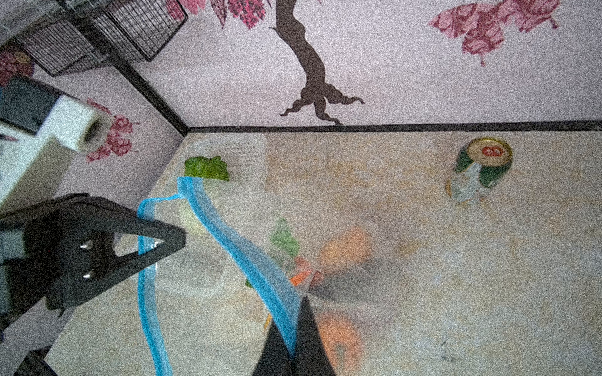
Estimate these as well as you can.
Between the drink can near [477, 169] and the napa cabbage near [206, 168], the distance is 53.3 centimeters.
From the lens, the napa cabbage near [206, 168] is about 51.8 centimeters away.
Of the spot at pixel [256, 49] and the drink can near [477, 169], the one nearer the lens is the drink can near [477, 169].
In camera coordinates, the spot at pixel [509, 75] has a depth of 41.5 centimeters.
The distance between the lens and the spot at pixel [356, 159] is 52.6 centimeters.
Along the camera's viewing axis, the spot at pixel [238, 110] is 71.8 centimeters out.
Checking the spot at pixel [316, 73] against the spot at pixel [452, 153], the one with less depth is the spot at pixel [452, 153].
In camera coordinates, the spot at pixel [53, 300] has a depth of 14.6 centimeters.
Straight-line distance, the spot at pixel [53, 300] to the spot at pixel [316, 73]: 55.9 centimeters.
